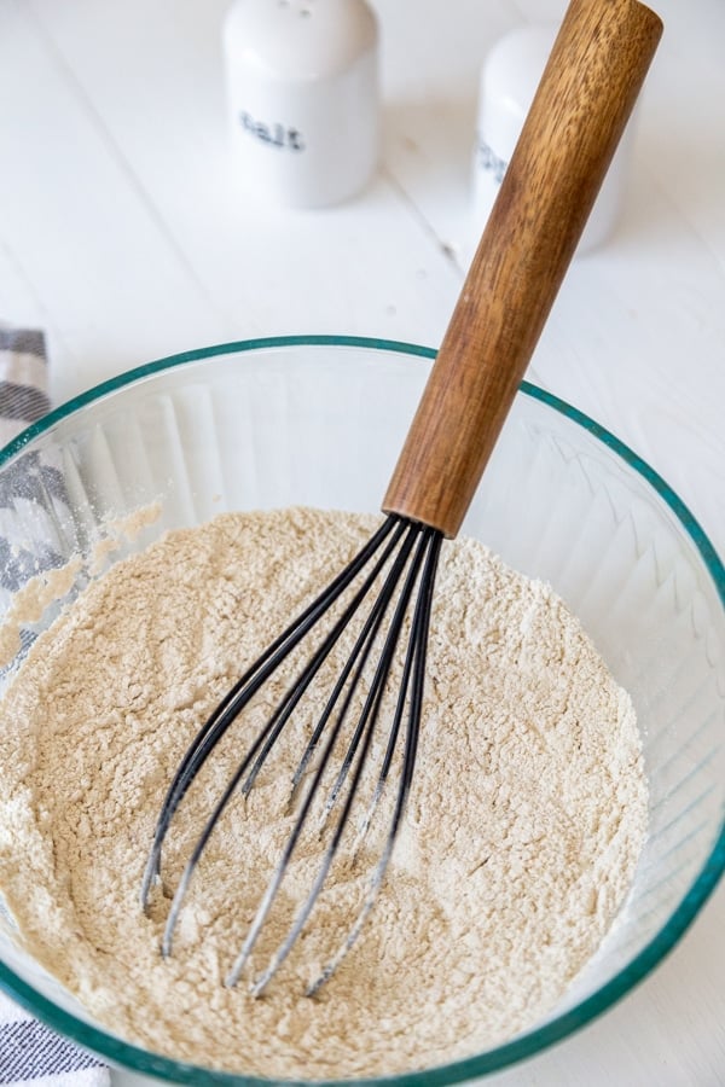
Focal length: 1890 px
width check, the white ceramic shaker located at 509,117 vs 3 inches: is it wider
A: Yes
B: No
B
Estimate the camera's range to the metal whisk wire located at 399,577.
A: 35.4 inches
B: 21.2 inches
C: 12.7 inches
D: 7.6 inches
B
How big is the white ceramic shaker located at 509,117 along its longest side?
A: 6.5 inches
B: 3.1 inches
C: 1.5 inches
B
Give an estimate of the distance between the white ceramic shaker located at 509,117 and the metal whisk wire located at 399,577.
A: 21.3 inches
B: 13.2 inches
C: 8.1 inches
C
